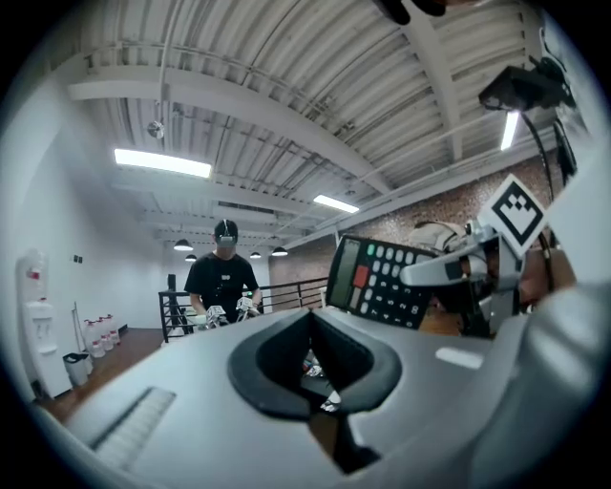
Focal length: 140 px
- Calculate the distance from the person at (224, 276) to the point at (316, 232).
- 4.21 metres
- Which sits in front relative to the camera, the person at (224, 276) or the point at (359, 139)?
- The person at (224, 276)
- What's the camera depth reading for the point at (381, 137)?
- 1.75 metres
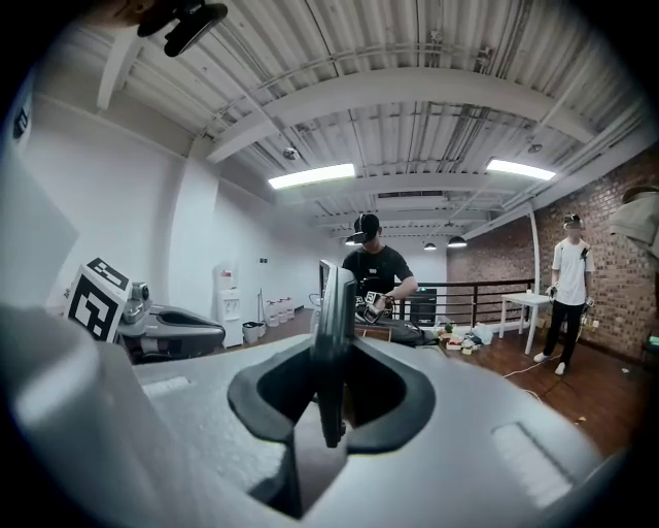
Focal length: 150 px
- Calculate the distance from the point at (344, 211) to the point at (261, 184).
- 2.51 metres
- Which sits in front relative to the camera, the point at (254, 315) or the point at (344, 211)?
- The point at (254, 315)
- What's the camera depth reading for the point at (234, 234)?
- 2.37 metres
